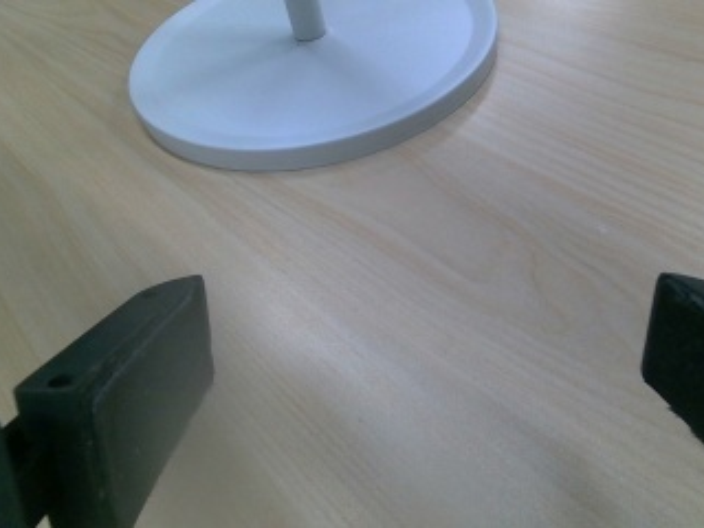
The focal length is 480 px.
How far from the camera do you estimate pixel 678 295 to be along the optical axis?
0.080 meters

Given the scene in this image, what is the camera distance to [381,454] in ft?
0.445

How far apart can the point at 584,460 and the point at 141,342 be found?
115 mm

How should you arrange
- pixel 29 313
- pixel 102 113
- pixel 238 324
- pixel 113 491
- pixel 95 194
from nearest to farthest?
pixel 113 491
pixel 238 324
pixel 29 313
pixel 95 194
pixel 102 113

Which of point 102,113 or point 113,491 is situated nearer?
point 113,491

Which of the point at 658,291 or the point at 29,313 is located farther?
the point at 29,313

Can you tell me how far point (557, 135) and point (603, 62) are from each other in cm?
6.3

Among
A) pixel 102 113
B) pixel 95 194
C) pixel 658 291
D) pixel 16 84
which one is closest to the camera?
pixel 658 291

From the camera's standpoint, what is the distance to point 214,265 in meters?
0.191

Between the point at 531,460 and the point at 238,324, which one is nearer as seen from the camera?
the point at 531,460

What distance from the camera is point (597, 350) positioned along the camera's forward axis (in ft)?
0.467

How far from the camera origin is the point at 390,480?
0.131 metres

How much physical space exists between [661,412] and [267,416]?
11.5cm

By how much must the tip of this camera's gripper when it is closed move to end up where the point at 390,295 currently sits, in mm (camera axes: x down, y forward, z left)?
(5, 57, 3)

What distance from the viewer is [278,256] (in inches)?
7.43

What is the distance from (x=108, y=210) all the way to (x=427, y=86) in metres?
0.157

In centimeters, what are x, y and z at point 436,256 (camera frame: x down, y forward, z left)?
(-0.3, 17.5, -3.2)

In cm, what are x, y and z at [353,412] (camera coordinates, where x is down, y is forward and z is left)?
(4.5, 14.5, -0.1)

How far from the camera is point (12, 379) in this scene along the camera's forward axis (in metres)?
0.175

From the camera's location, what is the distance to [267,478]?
0.451 ft

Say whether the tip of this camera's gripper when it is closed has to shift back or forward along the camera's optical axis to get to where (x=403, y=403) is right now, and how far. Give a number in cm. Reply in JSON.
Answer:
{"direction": "forward", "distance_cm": 3.2}

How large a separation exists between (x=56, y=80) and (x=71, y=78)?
0.011 m

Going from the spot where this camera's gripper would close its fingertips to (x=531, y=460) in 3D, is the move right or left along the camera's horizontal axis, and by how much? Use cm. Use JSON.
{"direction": "right", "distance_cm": 3.3}

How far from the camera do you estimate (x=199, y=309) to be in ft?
0.298

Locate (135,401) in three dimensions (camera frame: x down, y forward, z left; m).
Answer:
(0.020, 0.070, 0.031)

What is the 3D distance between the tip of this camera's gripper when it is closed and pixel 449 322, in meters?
0.050
